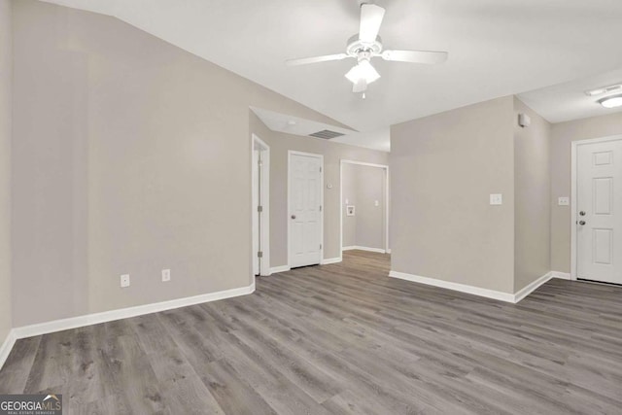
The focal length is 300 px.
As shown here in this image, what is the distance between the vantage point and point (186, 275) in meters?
3.40

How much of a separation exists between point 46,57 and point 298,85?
2507 mm

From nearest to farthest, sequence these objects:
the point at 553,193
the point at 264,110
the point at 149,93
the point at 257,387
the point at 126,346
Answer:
the point at 257,387
the point at 126,346
the point at 149,93
the point at 264,110
the point at 553,193

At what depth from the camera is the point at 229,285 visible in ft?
12.2

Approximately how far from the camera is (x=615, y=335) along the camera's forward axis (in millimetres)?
2596

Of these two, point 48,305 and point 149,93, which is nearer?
point 48,305

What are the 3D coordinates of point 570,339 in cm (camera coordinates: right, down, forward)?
(220, 112, 252)

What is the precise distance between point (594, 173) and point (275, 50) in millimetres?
4875

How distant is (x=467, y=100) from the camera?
12.3ft

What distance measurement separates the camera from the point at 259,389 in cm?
184

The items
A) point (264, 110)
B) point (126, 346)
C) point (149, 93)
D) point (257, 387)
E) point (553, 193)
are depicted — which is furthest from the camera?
point (553, 193)

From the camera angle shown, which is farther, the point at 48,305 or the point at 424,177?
the point at 424,177

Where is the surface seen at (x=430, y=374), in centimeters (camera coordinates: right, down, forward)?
(80, 112, 200)

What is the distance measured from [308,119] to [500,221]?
9.40 feet

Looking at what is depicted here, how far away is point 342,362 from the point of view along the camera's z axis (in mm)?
2158

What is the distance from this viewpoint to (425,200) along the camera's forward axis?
4383 millimetres

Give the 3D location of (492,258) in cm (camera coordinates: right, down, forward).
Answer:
(223, 62, 367)

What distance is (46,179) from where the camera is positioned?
2.67 m

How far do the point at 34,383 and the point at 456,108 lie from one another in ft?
16.1

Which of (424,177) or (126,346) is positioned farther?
(424,177)

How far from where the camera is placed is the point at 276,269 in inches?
199

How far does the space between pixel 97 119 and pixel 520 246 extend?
4920 millimetres

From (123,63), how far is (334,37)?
7.05 ft
